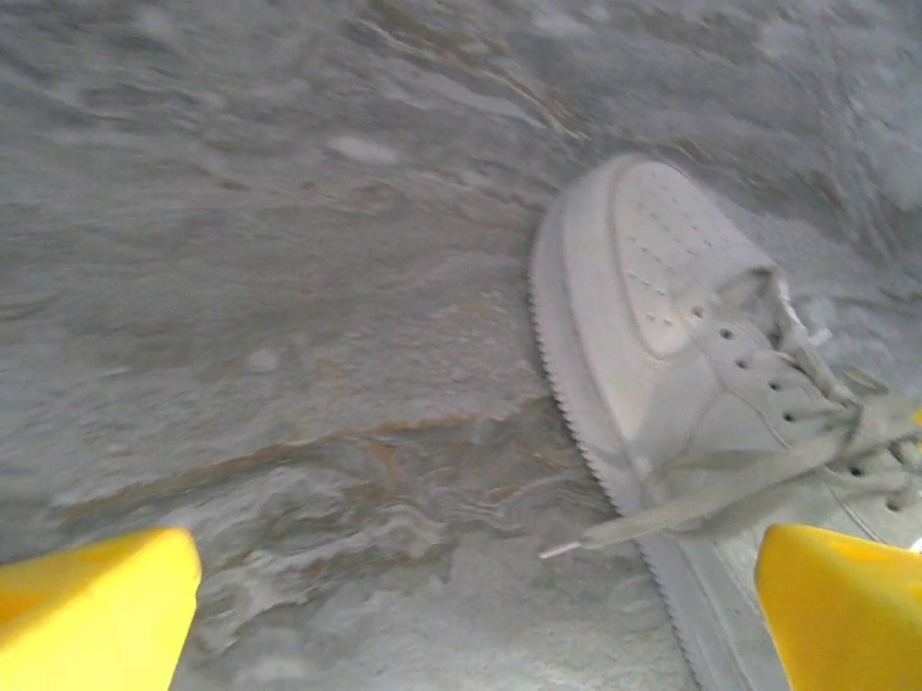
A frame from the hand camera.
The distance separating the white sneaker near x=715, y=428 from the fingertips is 5.9 in.
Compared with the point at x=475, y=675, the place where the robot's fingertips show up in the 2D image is higher.
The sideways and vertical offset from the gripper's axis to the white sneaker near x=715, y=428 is 3.5 in right and 1.8 in down.
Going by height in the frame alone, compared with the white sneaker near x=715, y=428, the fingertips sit lower.
